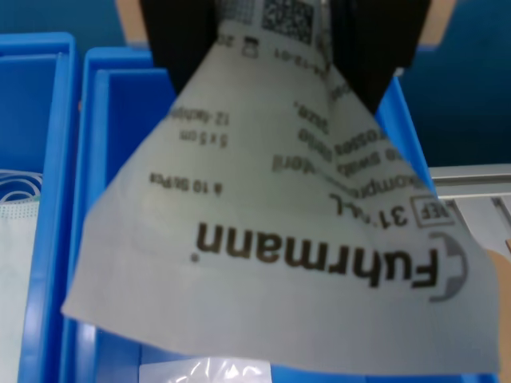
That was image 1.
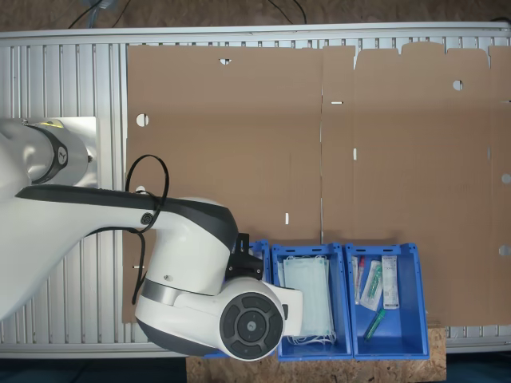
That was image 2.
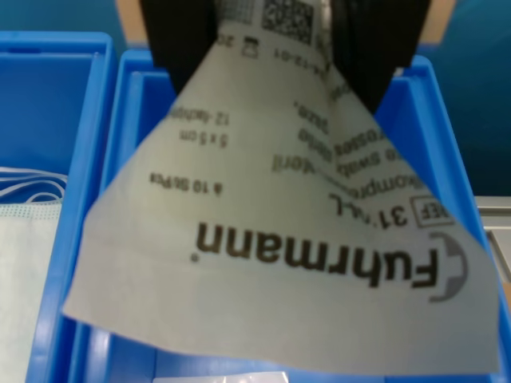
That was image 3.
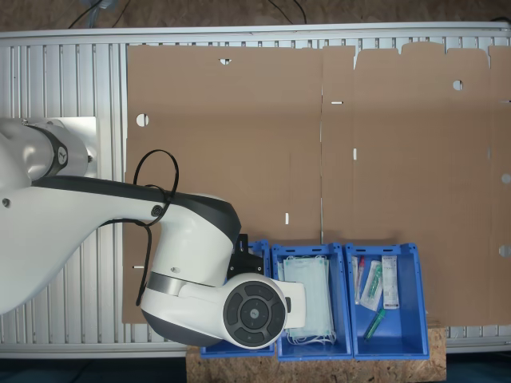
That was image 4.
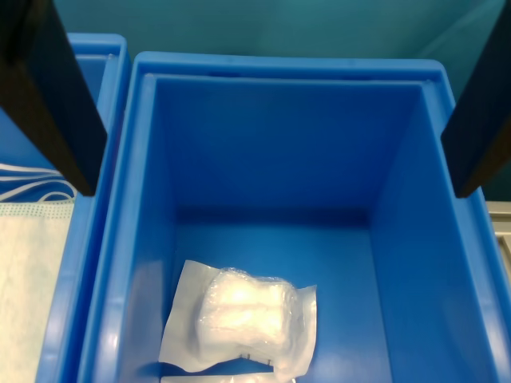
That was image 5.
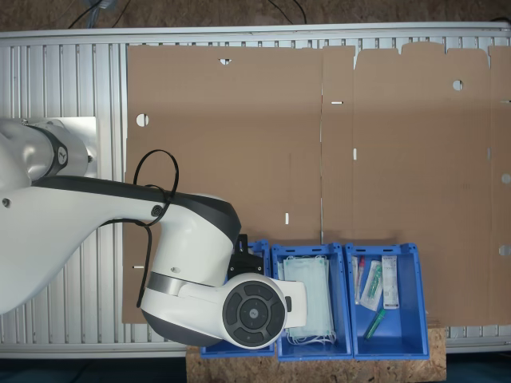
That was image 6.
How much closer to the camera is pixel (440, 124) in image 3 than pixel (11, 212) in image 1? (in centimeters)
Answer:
9.7
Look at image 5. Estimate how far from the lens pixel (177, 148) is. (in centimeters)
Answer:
28.1
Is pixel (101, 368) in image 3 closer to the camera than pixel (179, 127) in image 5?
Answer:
Yes.
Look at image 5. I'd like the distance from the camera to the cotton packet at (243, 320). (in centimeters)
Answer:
26.6
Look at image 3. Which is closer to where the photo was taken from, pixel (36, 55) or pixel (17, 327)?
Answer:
pixel (36, 55)
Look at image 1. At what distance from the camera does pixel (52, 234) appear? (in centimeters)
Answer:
19.1
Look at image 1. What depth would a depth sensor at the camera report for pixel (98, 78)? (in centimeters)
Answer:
23.4
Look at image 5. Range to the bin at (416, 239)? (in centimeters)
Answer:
25.3
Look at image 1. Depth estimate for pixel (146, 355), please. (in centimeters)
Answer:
29.1
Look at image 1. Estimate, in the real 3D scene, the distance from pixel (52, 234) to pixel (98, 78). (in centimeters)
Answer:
8.2
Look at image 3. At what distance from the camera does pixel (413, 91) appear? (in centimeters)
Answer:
23.8
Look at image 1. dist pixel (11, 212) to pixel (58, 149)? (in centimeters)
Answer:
13.2
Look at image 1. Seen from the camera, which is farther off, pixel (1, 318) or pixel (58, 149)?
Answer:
pixel (1, 318)
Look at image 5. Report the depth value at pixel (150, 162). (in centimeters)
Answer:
22.5
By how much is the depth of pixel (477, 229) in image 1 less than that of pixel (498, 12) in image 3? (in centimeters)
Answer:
6.0
